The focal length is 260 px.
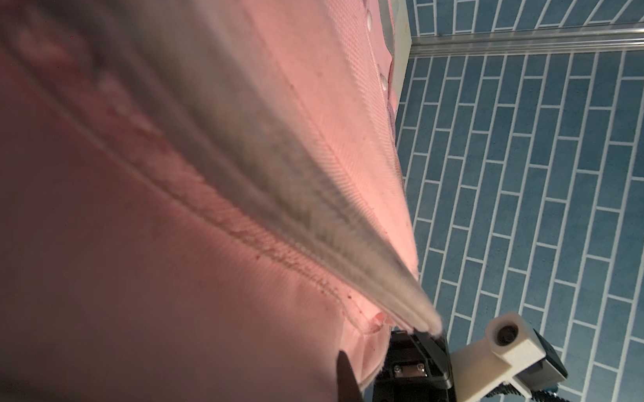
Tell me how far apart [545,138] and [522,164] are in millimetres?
67

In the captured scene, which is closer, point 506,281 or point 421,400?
point 421,400

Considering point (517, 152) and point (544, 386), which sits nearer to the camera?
point (544, 386)

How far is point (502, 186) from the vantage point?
2.003 ft

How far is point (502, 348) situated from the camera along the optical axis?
0.202 metres

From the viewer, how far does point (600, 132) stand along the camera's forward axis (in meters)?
0.549

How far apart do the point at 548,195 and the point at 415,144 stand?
30.8 centimetres

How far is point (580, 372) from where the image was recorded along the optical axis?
0.512m

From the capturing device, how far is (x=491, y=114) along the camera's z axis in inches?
25.18

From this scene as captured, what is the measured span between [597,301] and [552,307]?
74 millimetres

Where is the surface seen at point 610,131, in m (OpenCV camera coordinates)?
(0.591, -0.133, 0.542)

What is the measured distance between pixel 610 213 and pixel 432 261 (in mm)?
351

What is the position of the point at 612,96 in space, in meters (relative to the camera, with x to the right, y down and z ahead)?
(0.599, -0.202, 0.548)

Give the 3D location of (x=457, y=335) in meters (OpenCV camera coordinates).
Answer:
(0.318, 0.297, 0.613)

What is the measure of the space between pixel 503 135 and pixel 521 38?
20.6 centimetres

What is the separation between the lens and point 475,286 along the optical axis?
0.609 metres

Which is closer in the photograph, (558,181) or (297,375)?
(297,375)

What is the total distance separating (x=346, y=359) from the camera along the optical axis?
85 millimetres

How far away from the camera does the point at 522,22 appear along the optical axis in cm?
58.4

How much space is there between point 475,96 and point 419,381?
66.0 cm

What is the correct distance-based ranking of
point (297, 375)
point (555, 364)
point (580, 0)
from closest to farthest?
1. point (297, 375)
2. point (555, 364)
3. point (580, 0)

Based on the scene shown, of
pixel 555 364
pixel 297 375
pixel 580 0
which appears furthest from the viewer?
pixel 580 0

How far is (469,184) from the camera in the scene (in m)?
0.642
